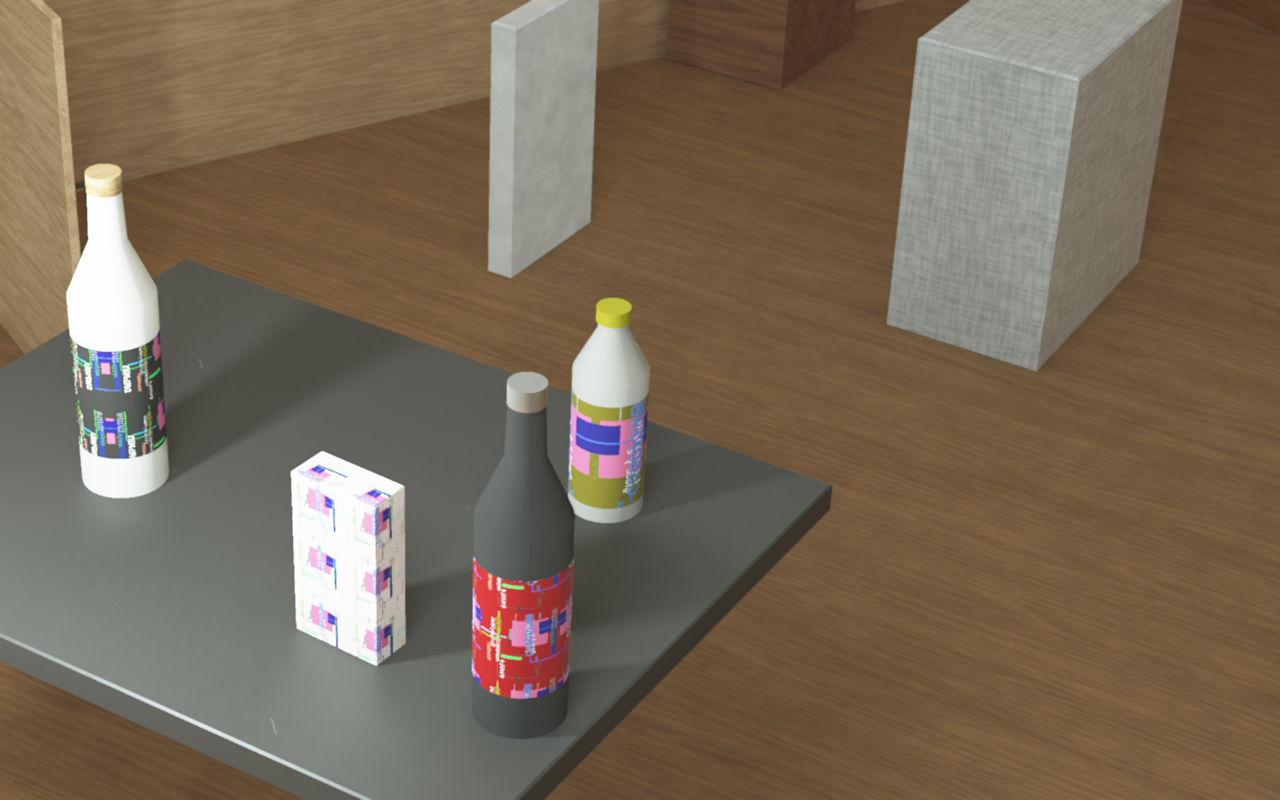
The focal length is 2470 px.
Which is the more distant of the bottle at (522, 578) and the spot at pixel (617, 10)?
a. the bottle at (522, 578) b. the spot at pixel (617, 10)
-> b. the spot at pixel (617, 10)
Between the box at (349, 557) and the spot at pixel (770, 364), what's closest to the camera?
a. the box at (349, 557) b. the spot at pixel (770, 364)
-> a. the box at (349, 557)
Find the depth of the spot at pixel (604, 405).
a. 0.92 m b. 1.40 m c. 2.12 m d. 3.23 m
-> c. 2.12 m
Checking: how far is the spot at pixel (671, 414) from my camera right now?
a. 3.81 m b. 8.27 m
-> a. 3.81 m
